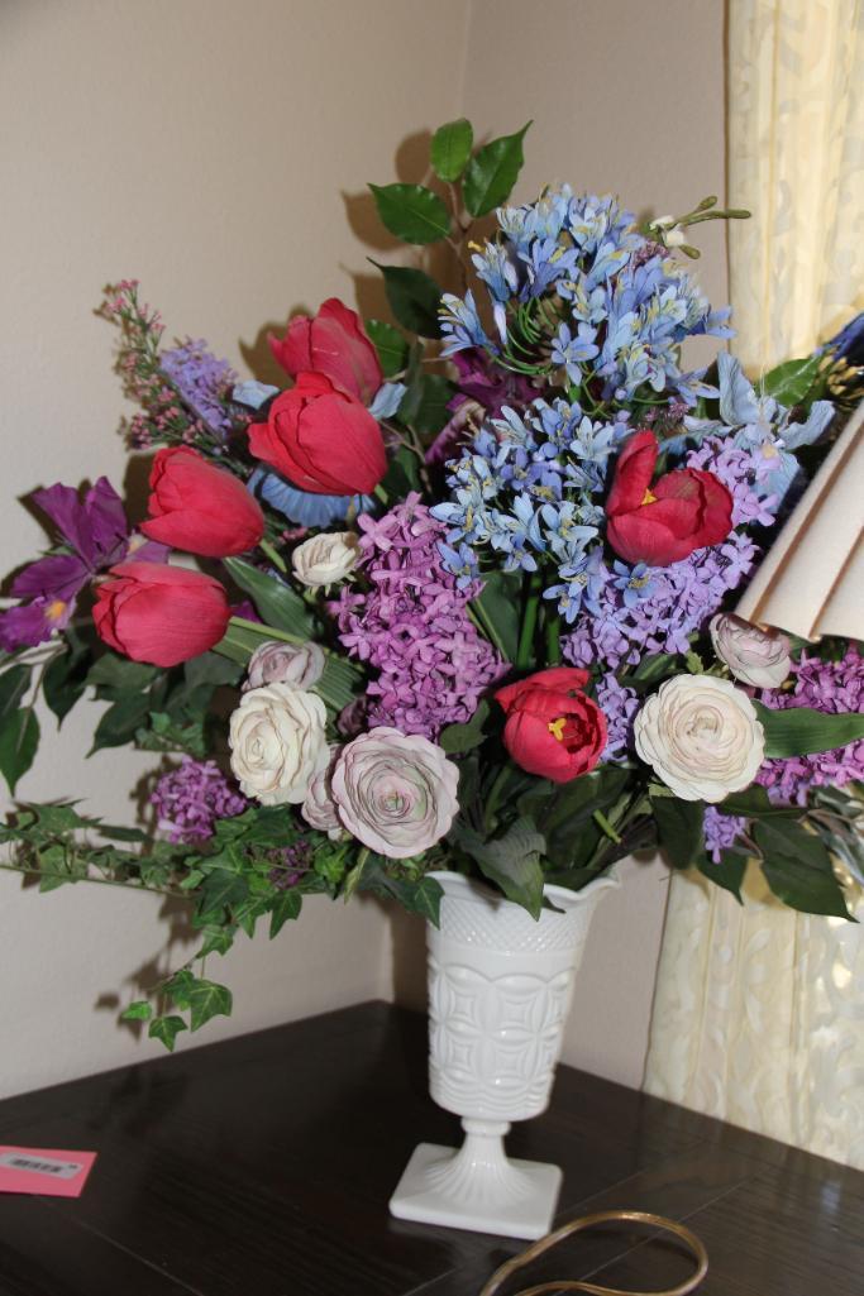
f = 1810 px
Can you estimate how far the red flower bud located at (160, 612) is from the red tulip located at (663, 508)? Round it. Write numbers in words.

thirty-two centimetres

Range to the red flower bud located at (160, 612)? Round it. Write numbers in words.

one hundred twelve centimetres

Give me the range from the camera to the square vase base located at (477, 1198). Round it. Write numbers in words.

one hundred twenty-four centimetres

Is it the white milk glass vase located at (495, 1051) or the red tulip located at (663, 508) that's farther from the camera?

the white milk glass vase

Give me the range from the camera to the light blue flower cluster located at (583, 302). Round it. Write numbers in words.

one hundred seven centimetres

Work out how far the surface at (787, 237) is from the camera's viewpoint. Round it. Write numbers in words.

one hundred forty centimetres

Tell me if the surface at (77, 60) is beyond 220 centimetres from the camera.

no

